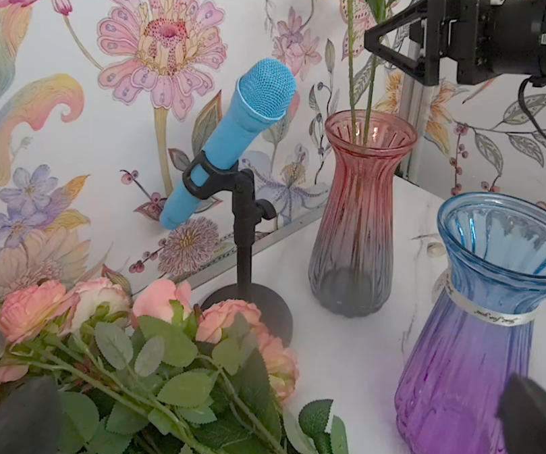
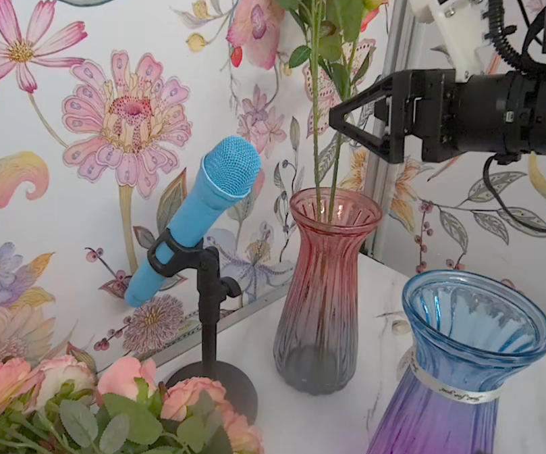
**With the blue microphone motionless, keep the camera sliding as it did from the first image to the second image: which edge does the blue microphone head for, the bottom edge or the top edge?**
The bottom edge.

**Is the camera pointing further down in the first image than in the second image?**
Yes.

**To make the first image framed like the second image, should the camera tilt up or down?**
Up.

